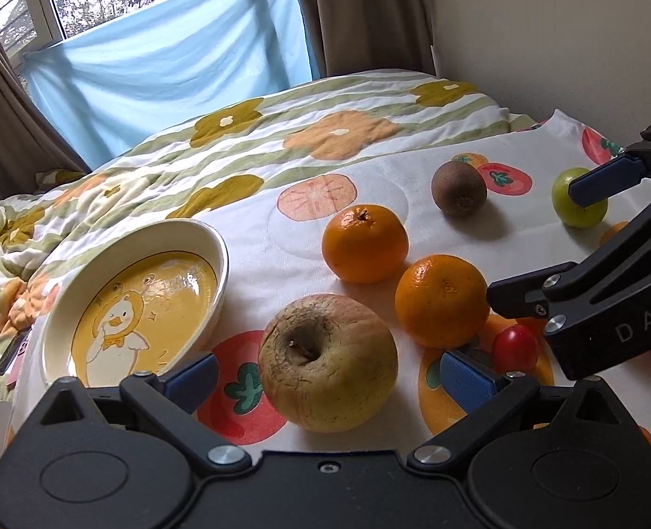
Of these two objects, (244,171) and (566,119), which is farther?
(244,171)

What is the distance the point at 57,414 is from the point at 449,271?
0.662ft

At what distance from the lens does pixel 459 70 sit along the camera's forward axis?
117.1 cm

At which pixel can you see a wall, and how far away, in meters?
(546,20), 0.644 meters

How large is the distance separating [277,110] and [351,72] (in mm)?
525

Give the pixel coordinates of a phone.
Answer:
(12, 353)

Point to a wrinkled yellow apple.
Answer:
[328, 363]

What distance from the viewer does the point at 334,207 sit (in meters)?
0.337

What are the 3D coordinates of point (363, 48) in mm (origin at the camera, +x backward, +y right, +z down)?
(-1288, 160, -928)

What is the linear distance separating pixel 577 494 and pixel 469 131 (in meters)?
0.849

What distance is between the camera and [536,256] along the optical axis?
24.5 cm

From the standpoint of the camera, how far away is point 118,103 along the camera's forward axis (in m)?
1.267

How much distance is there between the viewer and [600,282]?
8.0cm

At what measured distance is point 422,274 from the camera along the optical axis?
20.6 cm

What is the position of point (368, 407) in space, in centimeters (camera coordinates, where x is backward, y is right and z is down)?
(-16.1, 2.1, 7.0)

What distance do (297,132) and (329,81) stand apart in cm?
37.5

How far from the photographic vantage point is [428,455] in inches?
2.36

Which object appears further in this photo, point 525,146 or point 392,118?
point 392,118

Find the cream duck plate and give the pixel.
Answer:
(216, 255)

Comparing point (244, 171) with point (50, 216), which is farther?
point (50, 216)

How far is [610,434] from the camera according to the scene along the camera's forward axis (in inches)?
2.06
